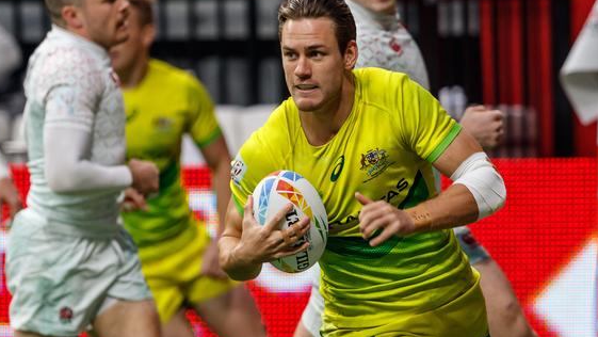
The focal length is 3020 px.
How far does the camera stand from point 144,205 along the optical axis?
13.1 meters

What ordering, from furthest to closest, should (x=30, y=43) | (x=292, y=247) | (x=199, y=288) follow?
(x=30, y=43) > (x=199, y=288) > (x=292, y=247)

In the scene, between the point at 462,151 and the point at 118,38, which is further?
the point at 118,38

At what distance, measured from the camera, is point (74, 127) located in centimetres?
1215

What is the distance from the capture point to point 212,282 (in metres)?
15.6

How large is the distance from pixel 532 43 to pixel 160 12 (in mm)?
2914

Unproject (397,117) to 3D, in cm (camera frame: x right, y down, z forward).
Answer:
(35, -18, 1065)

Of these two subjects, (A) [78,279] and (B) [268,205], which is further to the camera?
(A) [78,279]

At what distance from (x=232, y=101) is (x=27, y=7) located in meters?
1.76

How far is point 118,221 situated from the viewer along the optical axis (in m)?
13.8

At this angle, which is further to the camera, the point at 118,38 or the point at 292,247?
the point at 118,38

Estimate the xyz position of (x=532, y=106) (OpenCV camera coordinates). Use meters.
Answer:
(1.78, -0.48, 23.05)

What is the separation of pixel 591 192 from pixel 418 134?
6.76m

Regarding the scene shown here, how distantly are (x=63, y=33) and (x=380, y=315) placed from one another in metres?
2.57

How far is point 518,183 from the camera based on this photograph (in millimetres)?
17374

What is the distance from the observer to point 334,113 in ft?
35.3

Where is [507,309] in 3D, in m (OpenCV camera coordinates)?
(0.93, 0.63, 13.44)

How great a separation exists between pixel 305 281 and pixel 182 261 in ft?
5.66

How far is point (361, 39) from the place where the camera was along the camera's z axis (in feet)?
41.7

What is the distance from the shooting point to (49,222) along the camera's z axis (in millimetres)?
12938

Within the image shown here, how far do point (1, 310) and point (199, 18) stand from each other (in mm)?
6409

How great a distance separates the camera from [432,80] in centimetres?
2155

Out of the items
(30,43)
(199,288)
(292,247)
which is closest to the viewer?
(292,247)
